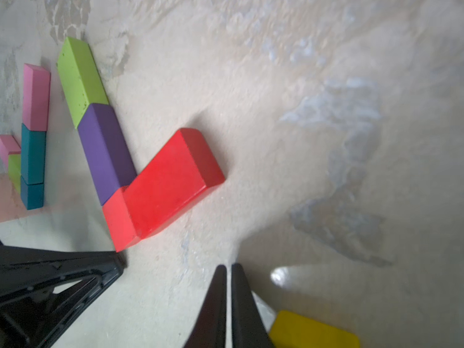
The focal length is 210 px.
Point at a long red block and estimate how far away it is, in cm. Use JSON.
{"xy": [181, 174], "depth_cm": 9.7}
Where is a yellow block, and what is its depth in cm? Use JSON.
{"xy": [297, 331], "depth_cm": 7.8}
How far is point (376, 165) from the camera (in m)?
0.07
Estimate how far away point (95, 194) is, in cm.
17.8
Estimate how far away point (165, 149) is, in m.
0.10
